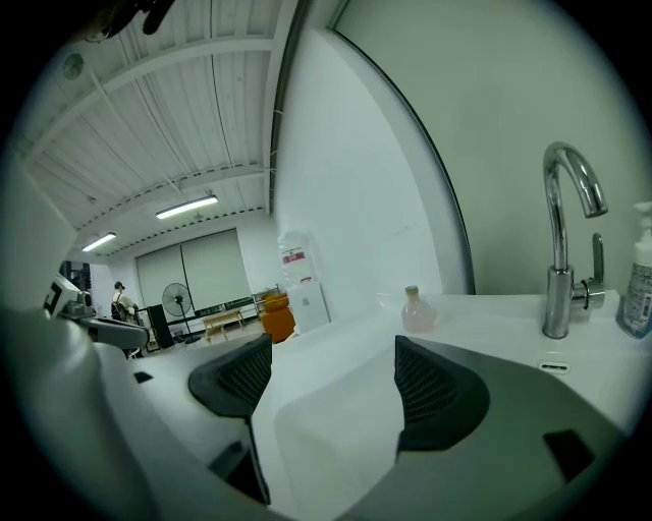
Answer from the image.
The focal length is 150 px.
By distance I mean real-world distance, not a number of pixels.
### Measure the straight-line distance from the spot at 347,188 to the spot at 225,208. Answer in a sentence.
The vector from the spot at 347,188 to the spot at 225,208 has a length of 416.2 cm.

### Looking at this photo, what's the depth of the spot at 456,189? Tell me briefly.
The depth of the spot at 456,189 is 36.5 cm.

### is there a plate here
No

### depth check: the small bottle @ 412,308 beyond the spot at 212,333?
No

